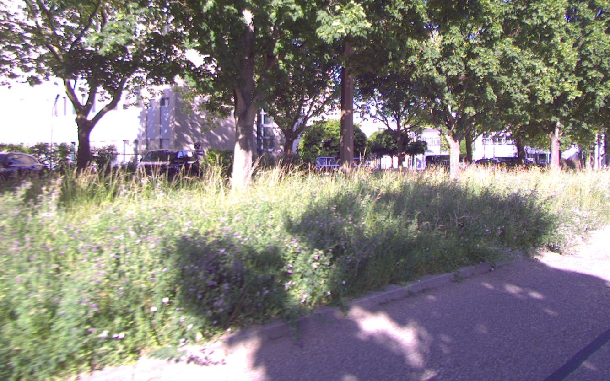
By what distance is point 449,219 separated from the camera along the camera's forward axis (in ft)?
20.8

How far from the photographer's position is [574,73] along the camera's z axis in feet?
81.6

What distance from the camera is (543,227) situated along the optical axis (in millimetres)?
7494

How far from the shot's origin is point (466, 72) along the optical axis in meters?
17.7

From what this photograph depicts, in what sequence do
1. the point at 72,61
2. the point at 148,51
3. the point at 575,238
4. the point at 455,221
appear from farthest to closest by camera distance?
the point at 148,51 > the point at 72,61 > the point at 575,238 > the point at 455,221

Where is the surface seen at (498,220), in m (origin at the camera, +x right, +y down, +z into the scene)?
(2.76, 0.41, 6.61)

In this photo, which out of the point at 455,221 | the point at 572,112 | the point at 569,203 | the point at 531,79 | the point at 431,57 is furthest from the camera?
the point at 572,112

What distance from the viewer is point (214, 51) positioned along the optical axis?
1116 cm

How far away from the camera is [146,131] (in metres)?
36.7

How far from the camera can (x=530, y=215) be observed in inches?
281

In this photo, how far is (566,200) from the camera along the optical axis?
816 centimetres

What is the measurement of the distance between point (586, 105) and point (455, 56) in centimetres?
2009

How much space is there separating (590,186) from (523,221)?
432 centimetres

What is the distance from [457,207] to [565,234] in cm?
207

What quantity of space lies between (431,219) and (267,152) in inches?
1247

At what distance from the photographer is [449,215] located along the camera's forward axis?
6324 millimetres

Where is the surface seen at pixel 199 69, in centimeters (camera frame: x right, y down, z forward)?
(-284, -312, 1197)

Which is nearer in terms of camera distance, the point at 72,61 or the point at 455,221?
the point at 455,221

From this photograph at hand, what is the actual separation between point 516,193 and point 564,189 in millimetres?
2851

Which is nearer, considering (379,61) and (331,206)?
(331,206)

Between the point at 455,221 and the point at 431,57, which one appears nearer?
the point at 455,221

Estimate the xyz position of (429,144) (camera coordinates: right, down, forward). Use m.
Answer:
(14.52, -5.23, 52.95)

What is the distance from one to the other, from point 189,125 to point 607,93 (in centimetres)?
2779
